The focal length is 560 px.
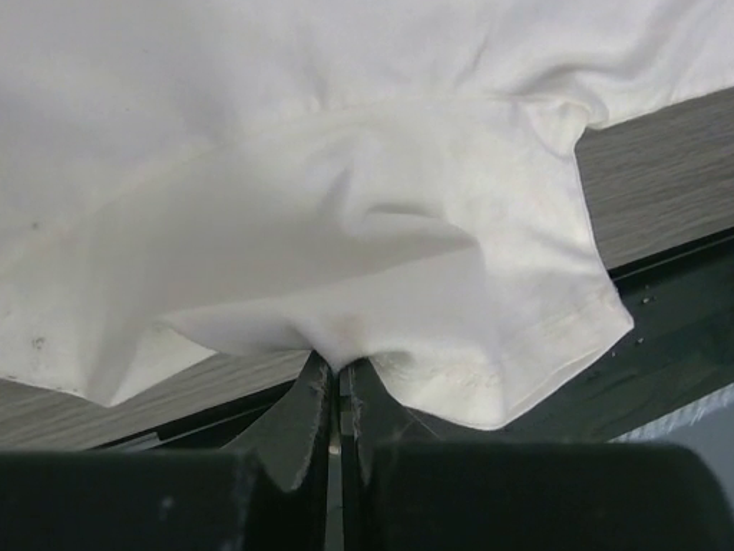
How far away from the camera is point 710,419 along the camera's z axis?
380 mm

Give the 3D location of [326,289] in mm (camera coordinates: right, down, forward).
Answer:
(-13, 4, 172)

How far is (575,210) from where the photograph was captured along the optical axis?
221mm

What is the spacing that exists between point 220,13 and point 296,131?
3.9 centimetres

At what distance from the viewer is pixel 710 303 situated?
31.2cm

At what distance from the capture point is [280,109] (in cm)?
17.0

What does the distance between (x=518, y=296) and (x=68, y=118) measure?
0.556 feet

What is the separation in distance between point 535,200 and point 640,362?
15.1cm

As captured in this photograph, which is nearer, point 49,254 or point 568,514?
point 568,514

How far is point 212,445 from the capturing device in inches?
8.70

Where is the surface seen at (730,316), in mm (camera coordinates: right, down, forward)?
(209, 24, 326)

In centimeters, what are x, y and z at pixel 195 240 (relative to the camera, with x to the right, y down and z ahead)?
(-5.4, -1.1, 17.6)

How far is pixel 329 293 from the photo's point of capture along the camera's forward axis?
0.556ft

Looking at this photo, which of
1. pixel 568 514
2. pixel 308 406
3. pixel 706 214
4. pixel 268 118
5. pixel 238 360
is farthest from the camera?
pixel 706 214

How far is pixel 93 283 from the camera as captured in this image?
0.171 metres

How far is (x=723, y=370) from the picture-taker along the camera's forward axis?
0.353 meters

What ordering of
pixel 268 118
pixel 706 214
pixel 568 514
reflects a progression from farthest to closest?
pixel 706 214 > pixel 268 118 > pixel 568 514

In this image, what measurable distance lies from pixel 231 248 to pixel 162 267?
0.022m

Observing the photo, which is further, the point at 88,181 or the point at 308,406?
the point at 88,181

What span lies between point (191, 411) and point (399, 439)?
0.481 feet

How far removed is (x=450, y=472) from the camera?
3.3 centimetres

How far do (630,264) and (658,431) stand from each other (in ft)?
0.477

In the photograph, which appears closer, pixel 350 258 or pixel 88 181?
pixel 88 181
